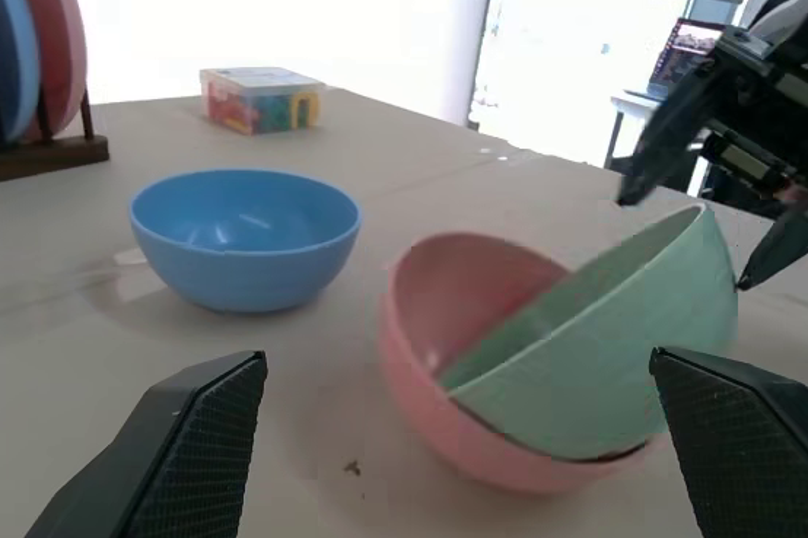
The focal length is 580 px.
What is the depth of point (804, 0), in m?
0.219
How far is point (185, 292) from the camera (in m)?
0.331
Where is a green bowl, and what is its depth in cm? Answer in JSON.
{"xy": [559, 378], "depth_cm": 19.3}
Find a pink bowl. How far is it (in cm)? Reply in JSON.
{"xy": [458, 283], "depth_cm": 30.7}
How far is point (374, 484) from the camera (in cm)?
24.3
